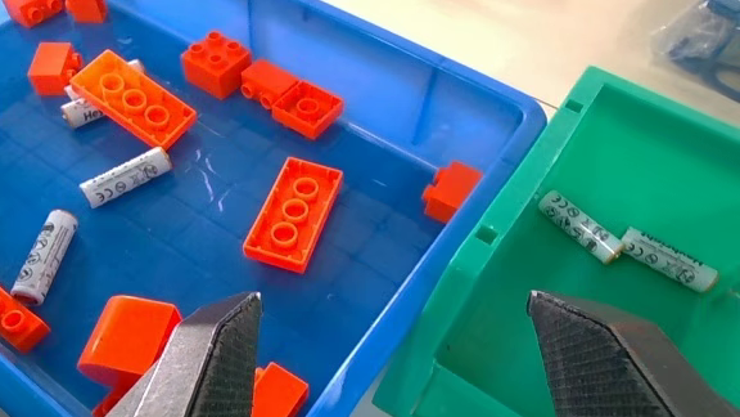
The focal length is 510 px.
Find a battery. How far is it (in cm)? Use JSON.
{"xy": [41, 264], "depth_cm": 22.0}
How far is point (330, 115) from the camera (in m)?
0.275
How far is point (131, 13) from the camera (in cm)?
32.8
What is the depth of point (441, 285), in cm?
17.2
